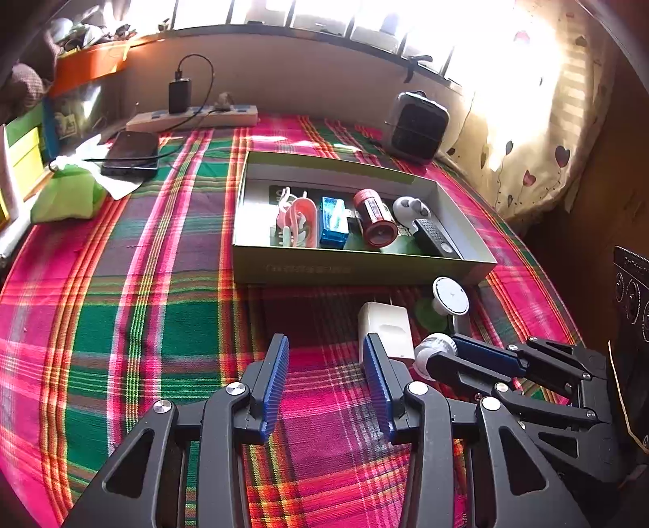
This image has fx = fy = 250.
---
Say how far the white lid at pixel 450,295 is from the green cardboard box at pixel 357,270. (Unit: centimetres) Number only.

7.2

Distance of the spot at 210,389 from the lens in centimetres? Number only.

11.8

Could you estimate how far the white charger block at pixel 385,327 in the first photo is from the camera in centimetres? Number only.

14.9

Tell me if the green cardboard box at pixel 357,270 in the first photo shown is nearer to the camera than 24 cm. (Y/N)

Y.

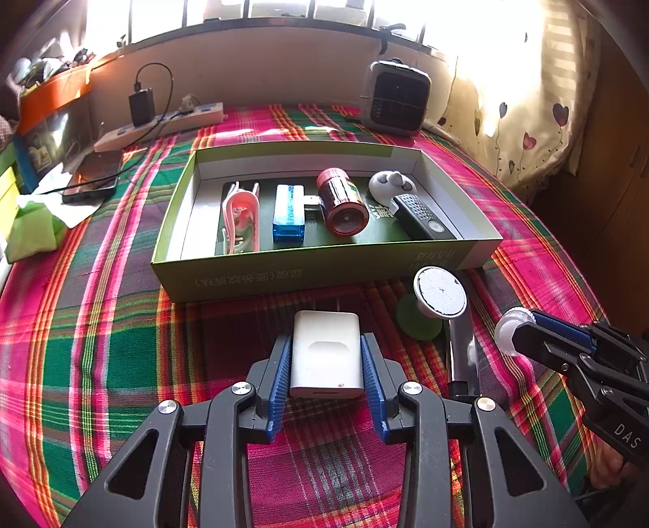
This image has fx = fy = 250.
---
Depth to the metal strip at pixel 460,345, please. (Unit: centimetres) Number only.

12.7

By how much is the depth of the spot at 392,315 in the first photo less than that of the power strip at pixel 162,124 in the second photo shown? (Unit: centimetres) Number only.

14.3

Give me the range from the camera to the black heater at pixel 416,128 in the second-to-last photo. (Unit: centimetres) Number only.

38.2

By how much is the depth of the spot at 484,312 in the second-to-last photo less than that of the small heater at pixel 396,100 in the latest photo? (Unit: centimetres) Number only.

11.8

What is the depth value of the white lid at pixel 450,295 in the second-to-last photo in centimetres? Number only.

16.5

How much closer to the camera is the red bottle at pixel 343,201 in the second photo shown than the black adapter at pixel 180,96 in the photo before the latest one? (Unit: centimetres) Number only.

14.3

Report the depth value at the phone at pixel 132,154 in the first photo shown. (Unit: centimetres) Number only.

21.6

